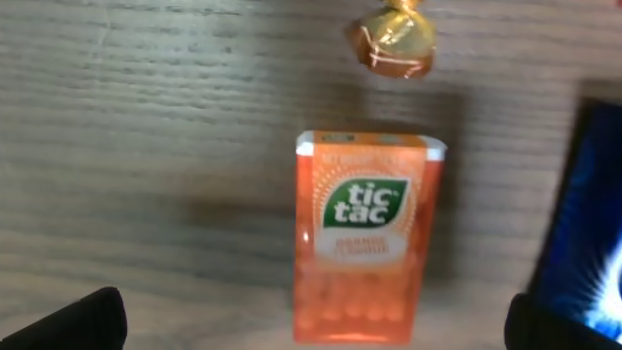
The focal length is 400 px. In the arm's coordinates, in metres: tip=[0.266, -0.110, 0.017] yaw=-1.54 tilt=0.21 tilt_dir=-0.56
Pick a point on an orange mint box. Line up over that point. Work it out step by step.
Orange mint box: pixel (367, 234)
Where the gripper would land: (305, 286)
Gap right in the image ≈ 0.017 m
Gap up in the image ≈ 0.016 m
Image right, in the arm's axes = (cos(yaw), sin(yaw)) = (cos(-1.54), sin(-1.54)) = (0.031, -1.000)
Image up, in the arm's axes = (-sin(yaw), cos(yaw)) = (1.000, 0.031)
Move = gap right * image right + gap up * image up = 0.017 * (0.031, -1.000) + 0.016 * (1.000, 0.031) = (0.017, -0.017) m
Target = tip + move = (0.266, -0.110) + (0.017, -0.017) = (0.283, -0.127) m
Length of the move = sqrt(0.017^2 + (-0.017)^2) = 0.024 m
Already lined up (within 0.02 m)? 0.024 >= 0.02, so no
